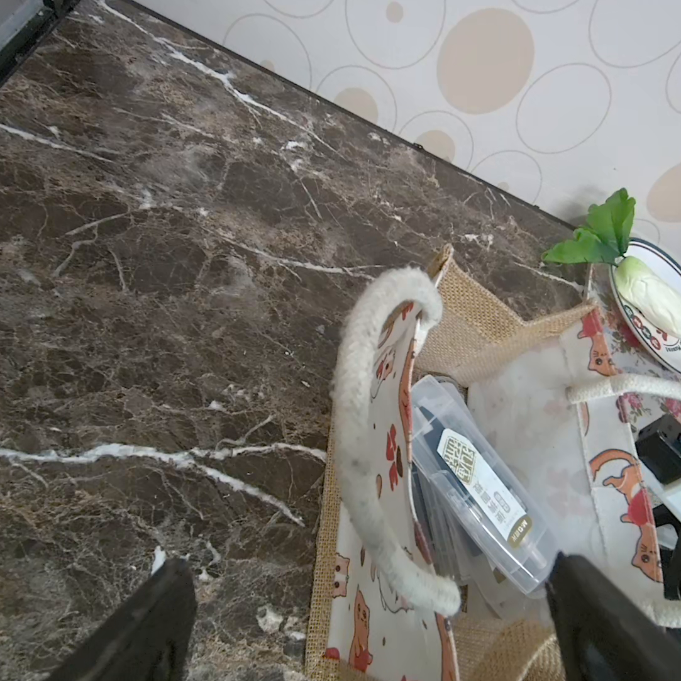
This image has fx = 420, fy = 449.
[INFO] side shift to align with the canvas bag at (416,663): 19 millimeters to the right
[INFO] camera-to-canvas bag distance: 181 millimeters
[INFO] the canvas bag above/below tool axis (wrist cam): 109 millimeters down
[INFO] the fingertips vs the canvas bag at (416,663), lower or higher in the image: higher
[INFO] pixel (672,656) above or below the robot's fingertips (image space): below
